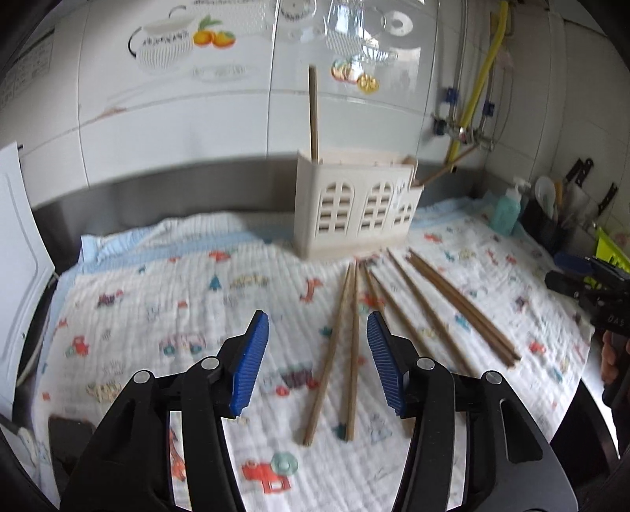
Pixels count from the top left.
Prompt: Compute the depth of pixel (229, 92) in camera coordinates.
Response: About 287 mm from the camera.

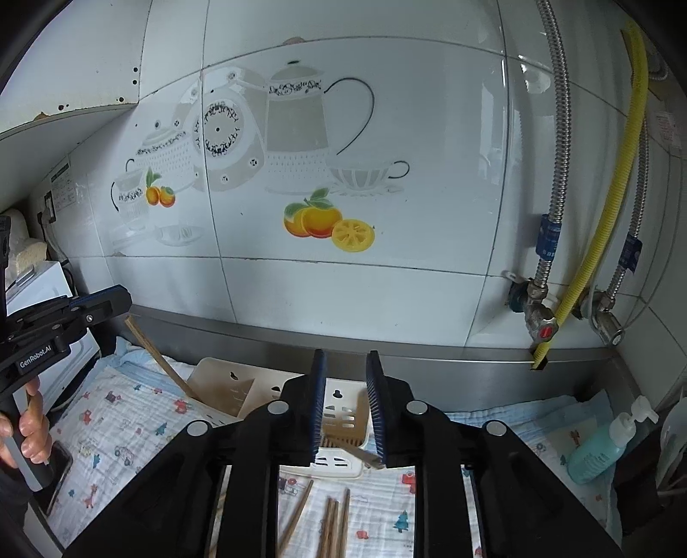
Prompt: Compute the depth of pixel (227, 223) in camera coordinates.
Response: About 293 mm from the camera.

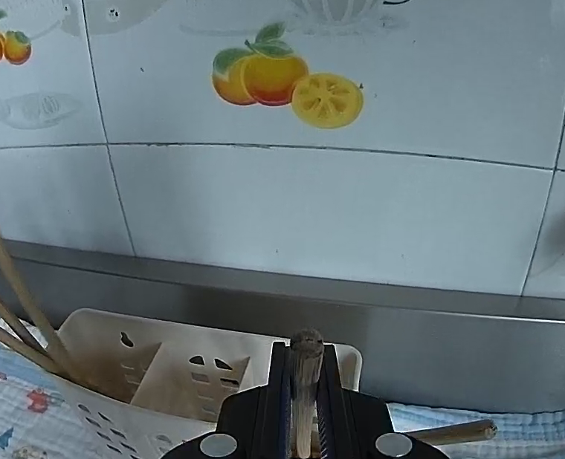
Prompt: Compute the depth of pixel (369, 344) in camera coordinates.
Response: About 349 mm from the camera.

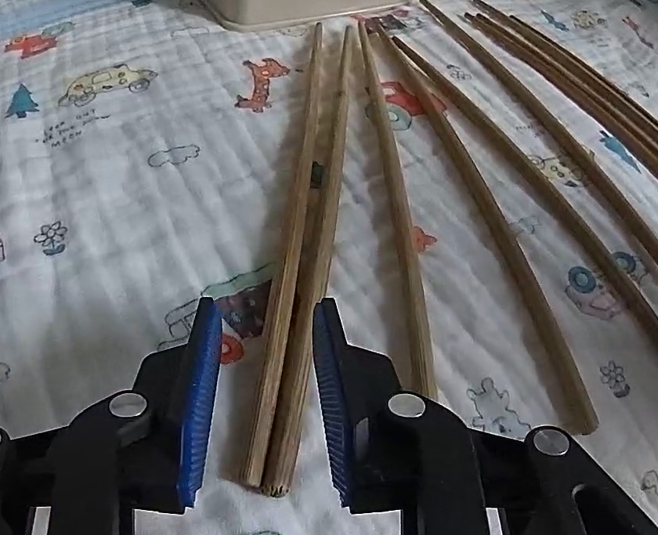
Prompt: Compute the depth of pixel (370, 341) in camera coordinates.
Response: About 157 mm from the camera.

